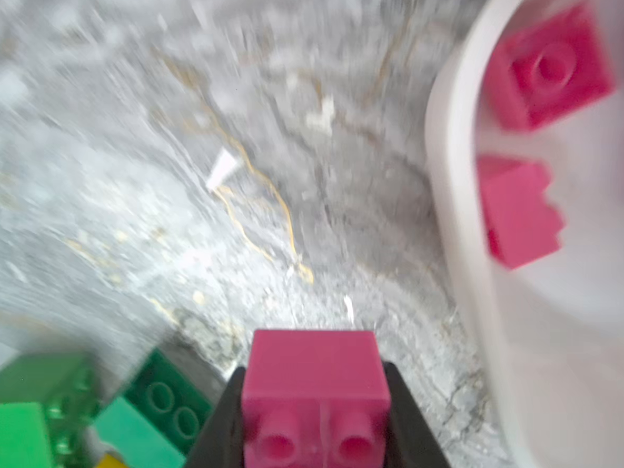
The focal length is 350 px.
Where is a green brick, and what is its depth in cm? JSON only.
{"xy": [20, 421], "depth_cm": 14.4}
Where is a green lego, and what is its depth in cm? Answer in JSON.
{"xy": [153, 419], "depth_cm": 14.6}
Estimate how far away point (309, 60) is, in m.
0.148
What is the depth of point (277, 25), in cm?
14.6
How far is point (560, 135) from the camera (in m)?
0.145
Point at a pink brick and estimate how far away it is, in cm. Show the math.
Location: (315, 386)
Opposite edges: (244, 417), (386, 417)
Apparent size = 386 - 244 = 142 px
Physical size ≈ 3.0 cm
Distance = focal length × physical size / apparent size = 350 × 3.0 / 142 = 7.4 cm
